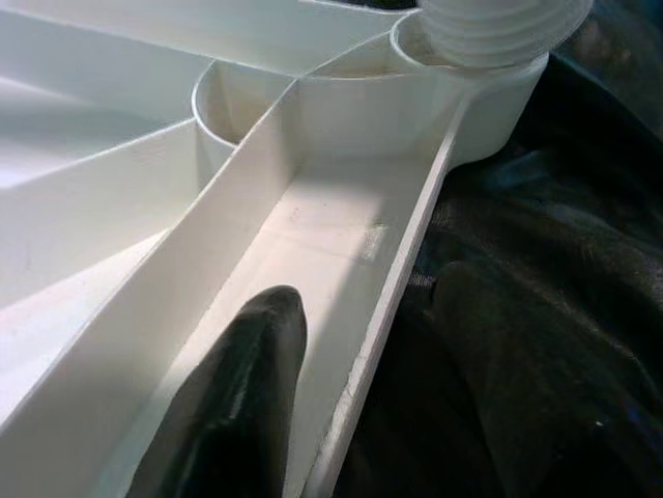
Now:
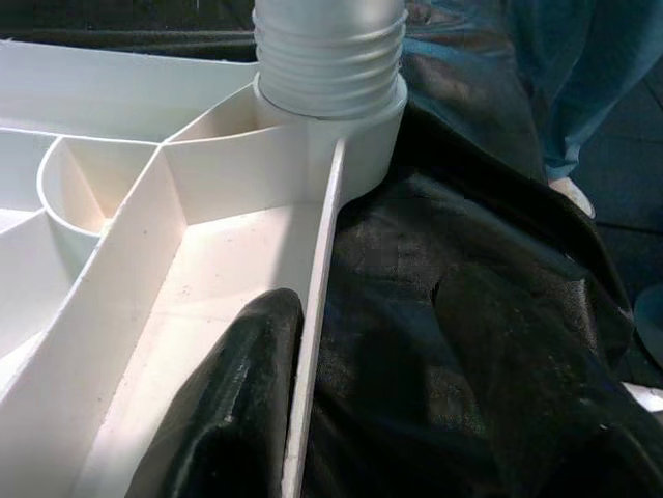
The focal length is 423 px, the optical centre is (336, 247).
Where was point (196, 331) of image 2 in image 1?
[273, 242]
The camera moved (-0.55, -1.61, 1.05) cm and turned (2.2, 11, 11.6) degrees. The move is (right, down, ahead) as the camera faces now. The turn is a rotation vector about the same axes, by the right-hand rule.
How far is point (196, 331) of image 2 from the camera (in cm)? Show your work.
Same point in image 1: (273, 242)
Lens distortion: small
Corrected for the turn = (273, 242) rotated by (-2.2, -11, -11.6) degrees = (189, 280)
Parallax in y = 280 − 331 = -51 px
Pixels from centre = 280 − 247 = 33 px
Depth = (focal length × move down − pixels from centre × move ahead) / parallax = (423 × (-1.61) − 33 × 1.05) / (-51) = (-681.03 − 34.65) / (-51) = -715.68 / (-51) = 14.0 cm
